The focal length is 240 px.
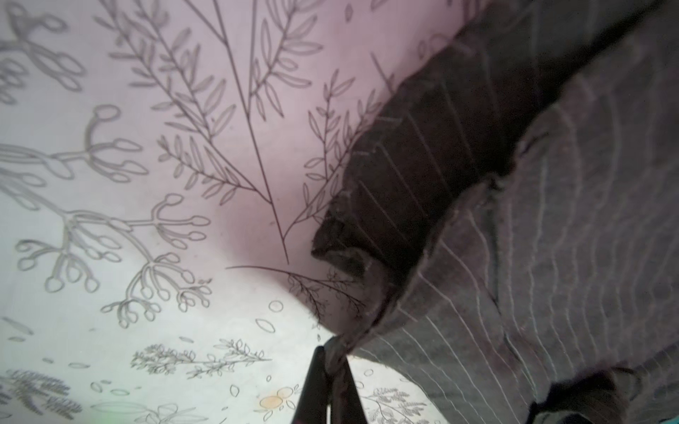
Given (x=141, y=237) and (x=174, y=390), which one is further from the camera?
(x=174, y=390)

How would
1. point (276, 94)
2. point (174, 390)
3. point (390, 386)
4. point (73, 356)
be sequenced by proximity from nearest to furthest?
point (276, 94)
point (73, 356)
point (174, 390)
point (390, 386)

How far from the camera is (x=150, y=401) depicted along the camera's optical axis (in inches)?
4.26

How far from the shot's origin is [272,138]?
68 mm

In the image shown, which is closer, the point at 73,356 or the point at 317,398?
the point at 317,398

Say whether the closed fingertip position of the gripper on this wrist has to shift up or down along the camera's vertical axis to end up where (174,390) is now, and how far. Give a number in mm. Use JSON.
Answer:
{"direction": "down", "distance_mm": 21}

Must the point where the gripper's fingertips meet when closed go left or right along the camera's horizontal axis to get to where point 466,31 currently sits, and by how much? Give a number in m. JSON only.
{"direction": "right", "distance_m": 0.037}

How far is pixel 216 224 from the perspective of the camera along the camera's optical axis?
0.08 m

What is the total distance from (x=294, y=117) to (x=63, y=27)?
0.161ft

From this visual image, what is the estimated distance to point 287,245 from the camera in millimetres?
86

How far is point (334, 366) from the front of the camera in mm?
81

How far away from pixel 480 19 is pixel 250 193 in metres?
0.08

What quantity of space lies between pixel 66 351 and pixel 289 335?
0.08 meters

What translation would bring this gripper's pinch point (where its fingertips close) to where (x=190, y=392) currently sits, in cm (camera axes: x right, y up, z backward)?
(-6.5, -2.4, -1.8)

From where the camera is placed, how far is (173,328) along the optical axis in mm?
92

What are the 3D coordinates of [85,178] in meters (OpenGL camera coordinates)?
(-0.064, 0.011, -0.062)

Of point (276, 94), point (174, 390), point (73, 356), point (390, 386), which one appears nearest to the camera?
point (276, 94)

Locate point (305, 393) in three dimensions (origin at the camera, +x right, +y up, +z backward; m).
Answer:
(-0.007, -0.047, -0.069)

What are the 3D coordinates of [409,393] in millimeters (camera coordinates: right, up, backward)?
(55, -110, -163)

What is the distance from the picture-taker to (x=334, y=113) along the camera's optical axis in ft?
0.22

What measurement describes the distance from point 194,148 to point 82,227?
39mm

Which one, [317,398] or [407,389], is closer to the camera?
[317,398]

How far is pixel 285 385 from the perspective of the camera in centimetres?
12.7

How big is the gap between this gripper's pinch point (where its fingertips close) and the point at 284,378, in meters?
0.04

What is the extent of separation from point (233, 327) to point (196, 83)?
0.273ft

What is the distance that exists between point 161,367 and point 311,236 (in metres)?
0.08

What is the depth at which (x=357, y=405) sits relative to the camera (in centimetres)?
6.5
